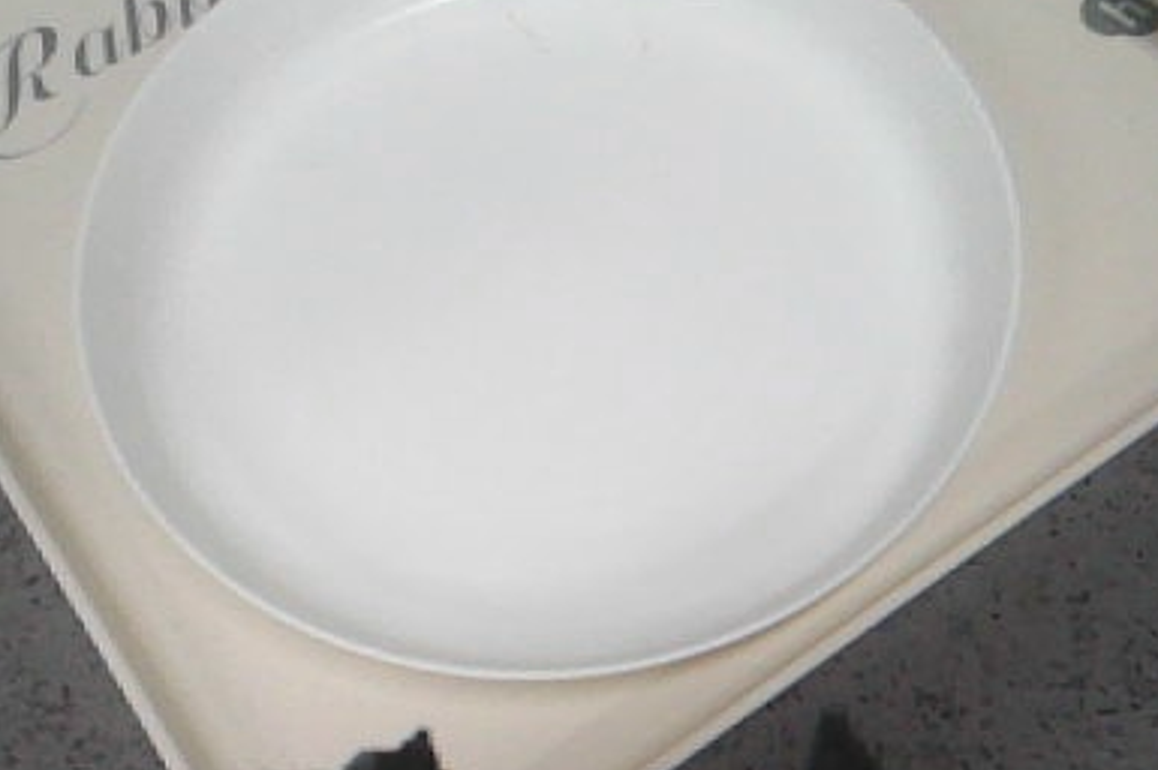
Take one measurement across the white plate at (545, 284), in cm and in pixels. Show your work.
Physical size ≈ 18.4 cm
Opposite edges: (79, 279), (1015, 279)
Apparent size = 1015 − 79 = 936 px
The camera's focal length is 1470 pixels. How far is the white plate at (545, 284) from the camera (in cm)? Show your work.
Depth = focal length × physical size / apparent size = 1470 × 18.4 / 936 = 28.9 cm
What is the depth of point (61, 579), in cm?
27.5
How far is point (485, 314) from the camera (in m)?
0.306
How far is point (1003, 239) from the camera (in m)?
0.293
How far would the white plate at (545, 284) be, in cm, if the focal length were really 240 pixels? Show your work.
Depth = focal length × physical size / apparent size = 240 × 18.4 / 936 = 4.7 cm
